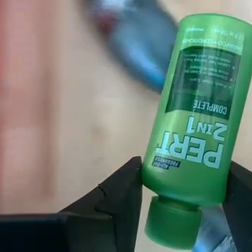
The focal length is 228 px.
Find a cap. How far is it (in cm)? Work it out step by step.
Position in the image: (174, 224)
Edge pixels: (147, 217), (197, 230)
Apparent size = sqrt((197 - 147)^2 + (230 - 217)^2) = 52 px
Actual size ≈ 2.0 cm
Depth = focal length * actual size / apparent size = 228 * 2.0 / 52 = 8.8 cm
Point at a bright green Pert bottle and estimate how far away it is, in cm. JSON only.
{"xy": [205, 105], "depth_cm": 8.7}
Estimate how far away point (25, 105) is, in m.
0.172
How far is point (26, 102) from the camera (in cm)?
17.3
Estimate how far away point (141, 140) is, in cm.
16.8
